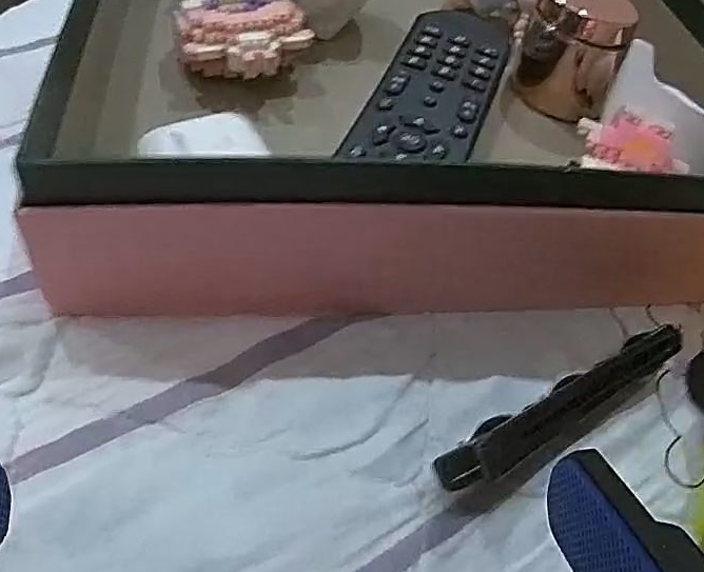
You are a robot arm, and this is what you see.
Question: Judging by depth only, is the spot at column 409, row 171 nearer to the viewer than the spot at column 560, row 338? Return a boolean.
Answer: True

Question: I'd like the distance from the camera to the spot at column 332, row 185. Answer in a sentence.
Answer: It's about 16 centimetres away.

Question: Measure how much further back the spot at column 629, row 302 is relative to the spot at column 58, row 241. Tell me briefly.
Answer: Around 6 centimetres, I think.

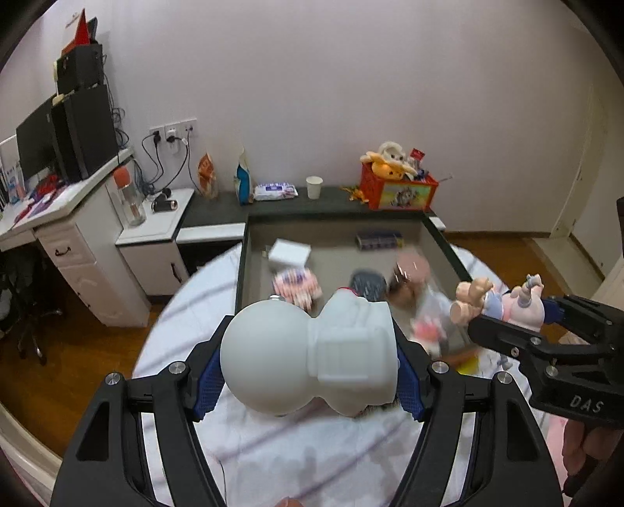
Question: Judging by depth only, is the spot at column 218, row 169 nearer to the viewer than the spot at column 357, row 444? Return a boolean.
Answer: False

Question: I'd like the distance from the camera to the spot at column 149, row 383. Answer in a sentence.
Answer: It's about 6 centimetres away.

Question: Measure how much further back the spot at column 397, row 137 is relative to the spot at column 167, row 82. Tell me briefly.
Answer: Around 33 centimetres, I think.

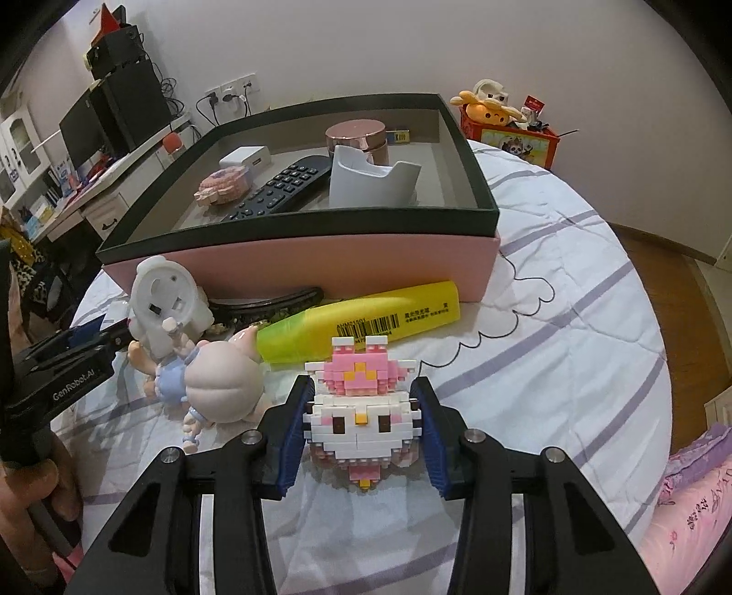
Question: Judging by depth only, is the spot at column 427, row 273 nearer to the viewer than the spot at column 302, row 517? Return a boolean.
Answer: False

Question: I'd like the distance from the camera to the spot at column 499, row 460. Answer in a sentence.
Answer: It's about 6 centimetres away.

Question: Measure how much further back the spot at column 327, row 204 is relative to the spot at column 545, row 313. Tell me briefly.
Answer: Around 8 centimetres, I think.

